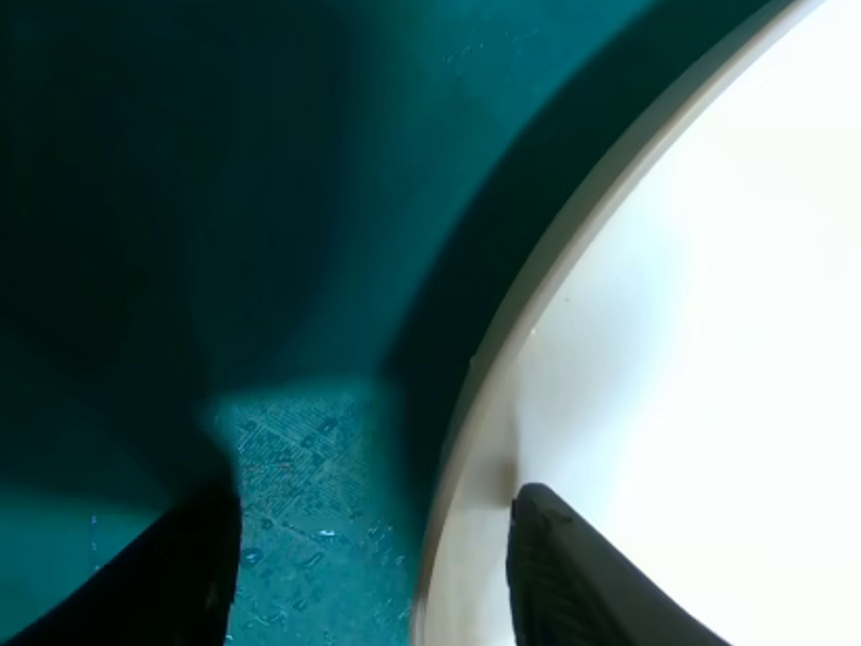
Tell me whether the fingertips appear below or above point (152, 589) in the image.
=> above
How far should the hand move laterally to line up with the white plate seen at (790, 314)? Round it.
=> 6 cm right
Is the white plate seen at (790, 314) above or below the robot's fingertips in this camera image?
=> above
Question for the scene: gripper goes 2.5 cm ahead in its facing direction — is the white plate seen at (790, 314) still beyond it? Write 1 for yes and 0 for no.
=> 0
